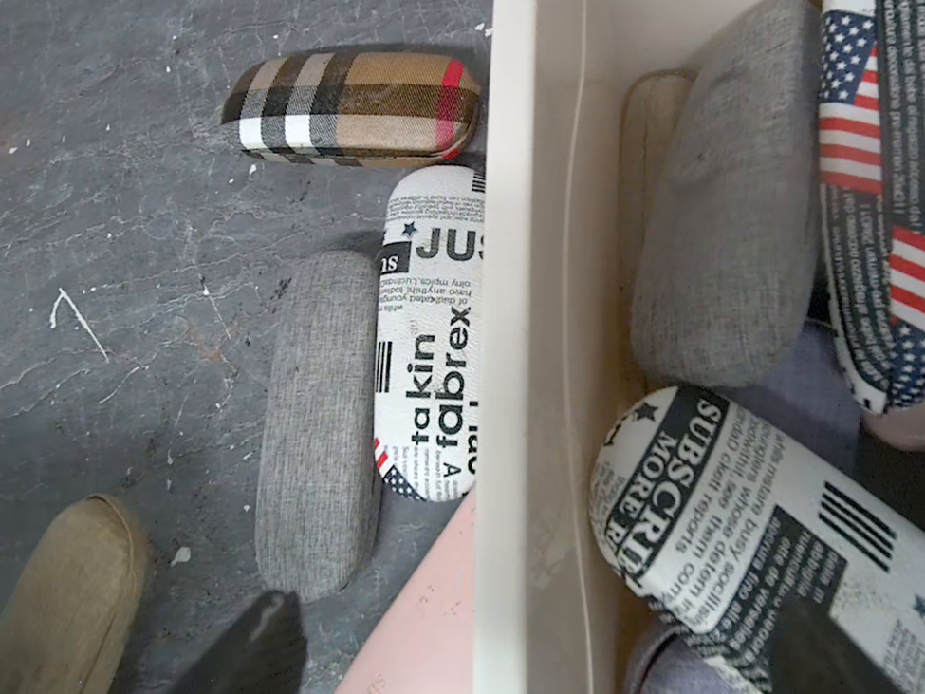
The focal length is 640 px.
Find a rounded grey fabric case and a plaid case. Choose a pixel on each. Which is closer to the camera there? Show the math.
Rounded grey fabric case: at (322, 490), depth ≈ 30.7 cm
Plaid case: at (379, 110), depth ≈ 35.2 cm
Depths: 30.7 < 35.2
Closer: rounded grey fabric case
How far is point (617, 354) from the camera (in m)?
0.225
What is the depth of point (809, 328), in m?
0.222
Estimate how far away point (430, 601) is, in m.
0.285
